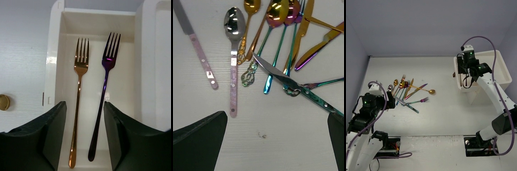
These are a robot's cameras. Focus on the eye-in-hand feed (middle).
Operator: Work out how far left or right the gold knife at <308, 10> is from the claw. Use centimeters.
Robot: right by 5.9
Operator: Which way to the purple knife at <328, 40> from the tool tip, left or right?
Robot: right
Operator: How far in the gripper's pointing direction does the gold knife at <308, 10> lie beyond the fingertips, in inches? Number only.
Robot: 12.2
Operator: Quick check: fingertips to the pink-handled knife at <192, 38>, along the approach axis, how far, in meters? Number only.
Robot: 0.215
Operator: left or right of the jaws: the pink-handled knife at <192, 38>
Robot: left
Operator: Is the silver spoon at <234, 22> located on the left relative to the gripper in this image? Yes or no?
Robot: yes
